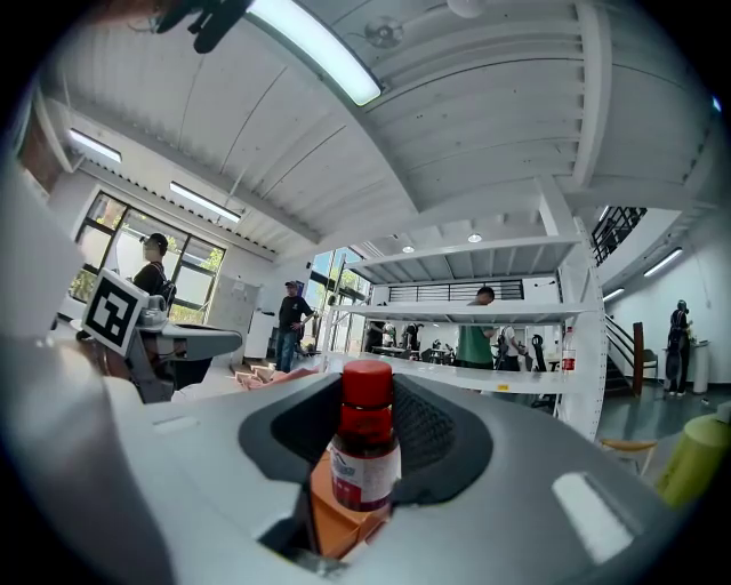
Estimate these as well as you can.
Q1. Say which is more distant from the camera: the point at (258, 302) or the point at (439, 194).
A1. point at (258, 302)

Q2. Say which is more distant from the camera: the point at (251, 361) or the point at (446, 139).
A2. point at (251, 361)

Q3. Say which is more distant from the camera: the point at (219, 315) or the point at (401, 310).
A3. point at (219, 315)

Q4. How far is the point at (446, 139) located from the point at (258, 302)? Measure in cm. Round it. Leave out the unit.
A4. 440

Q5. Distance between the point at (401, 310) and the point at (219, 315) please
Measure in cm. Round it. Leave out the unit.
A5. 340

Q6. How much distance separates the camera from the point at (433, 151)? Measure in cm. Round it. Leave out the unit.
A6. 124

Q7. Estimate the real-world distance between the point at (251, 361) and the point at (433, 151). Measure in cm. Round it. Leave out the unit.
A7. 435

